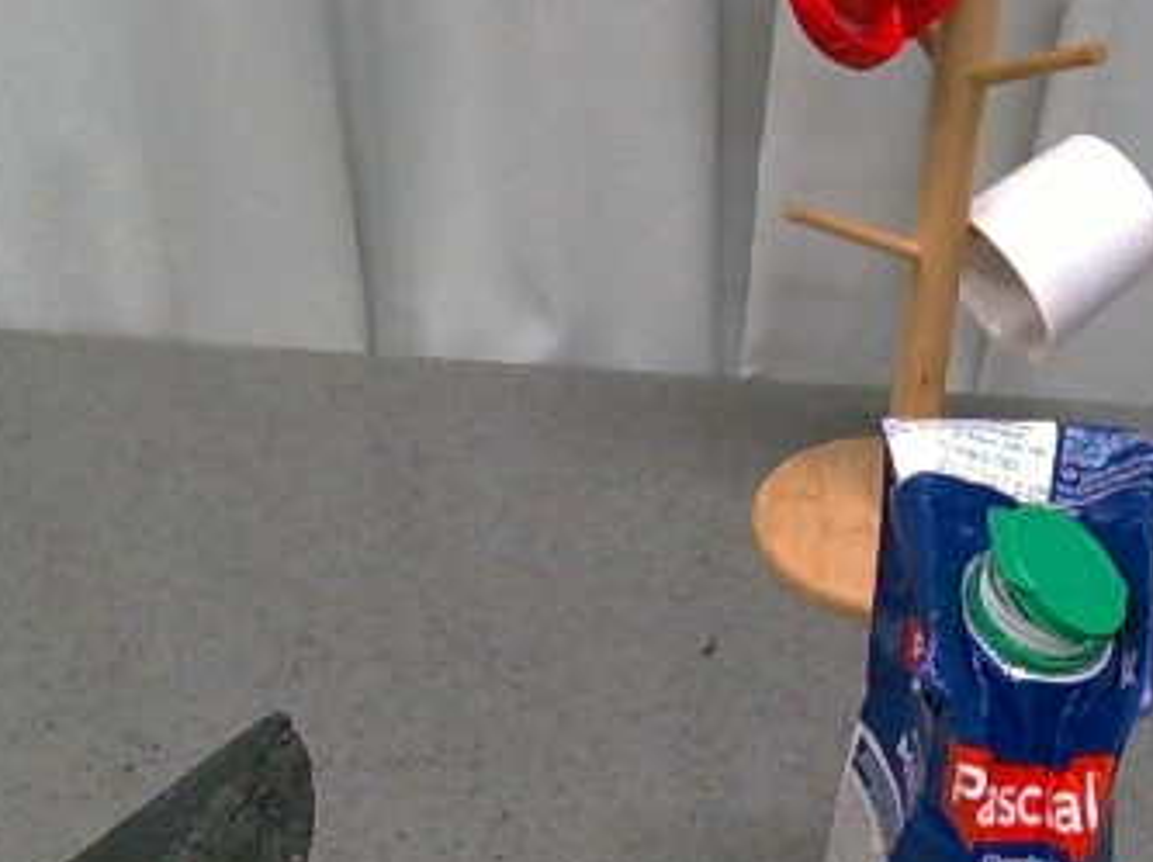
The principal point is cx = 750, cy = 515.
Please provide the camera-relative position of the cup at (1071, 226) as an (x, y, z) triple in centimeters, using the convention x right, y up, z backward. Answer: (12.2, 11.1, -52.6)
